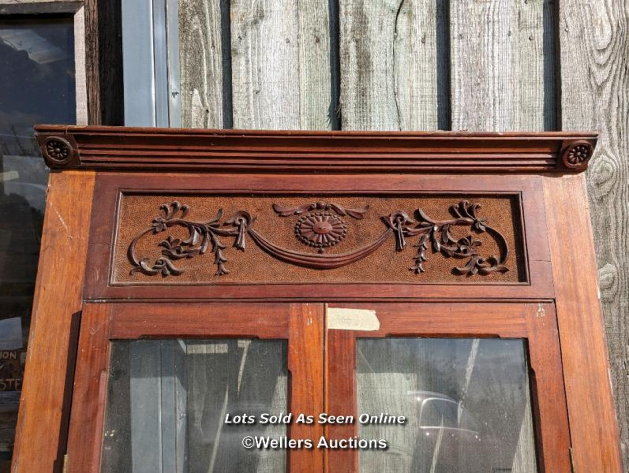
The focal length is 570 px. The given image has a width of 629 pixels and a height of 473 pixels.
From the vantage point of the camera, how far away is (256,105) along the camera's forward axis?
1576 mm

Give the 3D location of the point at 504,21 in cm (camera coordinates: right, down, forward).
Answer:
(53, -60, 158)

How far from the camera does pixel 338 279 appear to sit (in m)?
1.28

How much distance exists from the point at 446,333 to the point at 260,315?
1.34 ft

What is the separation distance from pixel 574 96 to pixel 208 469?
4.38 feet

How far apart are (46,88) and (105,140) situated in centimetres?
46

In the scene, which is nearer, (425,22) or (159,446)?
(159,446)

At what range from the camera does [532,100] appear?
61.9 inches

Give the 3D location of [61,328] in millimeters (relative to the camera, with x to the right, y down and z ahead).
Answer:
(-552, 201, 1235)

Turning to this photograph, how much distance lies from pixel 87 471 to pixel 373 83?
3.86ft

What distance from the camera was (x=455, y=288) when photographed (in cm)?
127

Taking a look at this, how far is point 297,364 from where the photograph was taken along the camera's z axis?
1224 millimetres

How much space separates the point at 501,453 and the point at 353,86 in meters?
0.99

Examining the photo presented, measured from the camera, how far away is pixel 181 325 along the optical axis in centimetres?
124

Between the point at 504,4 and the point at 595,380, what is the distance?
1.03m

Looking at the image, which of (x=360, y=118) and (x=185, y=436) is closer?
(x=185, y=436)

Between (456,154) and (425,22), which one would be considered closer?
(456,154)

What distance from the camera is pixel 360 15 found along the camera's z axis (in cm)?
158

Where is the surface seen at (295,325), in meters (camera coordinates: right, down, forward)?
(-0.04, 0.19, 1.24)

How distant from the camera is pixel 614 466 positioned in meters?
1.18

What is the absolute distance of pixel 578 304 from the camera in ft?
4.12
